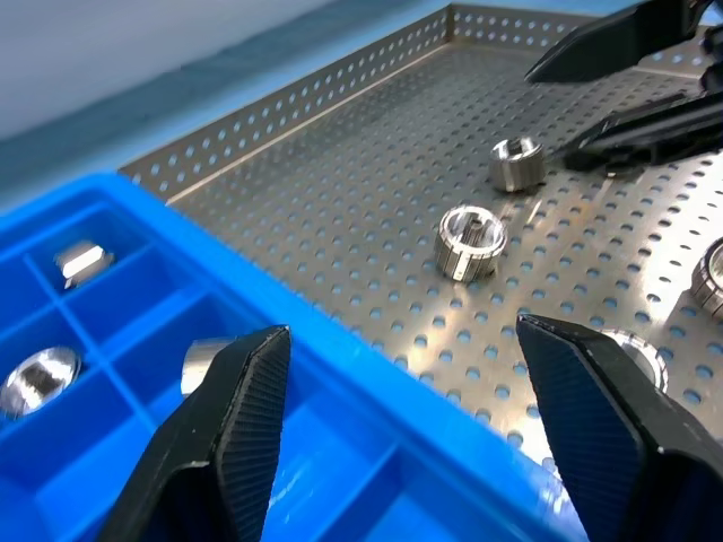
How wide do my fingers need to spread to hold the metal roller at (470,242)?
I'd estimate 0.038 m.
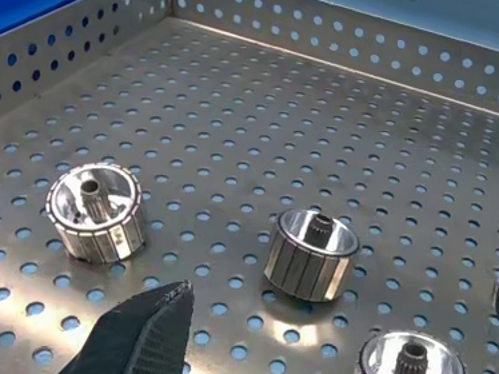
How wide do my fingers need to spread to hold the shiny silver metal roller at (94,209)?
I'd estimate 0.037 m.
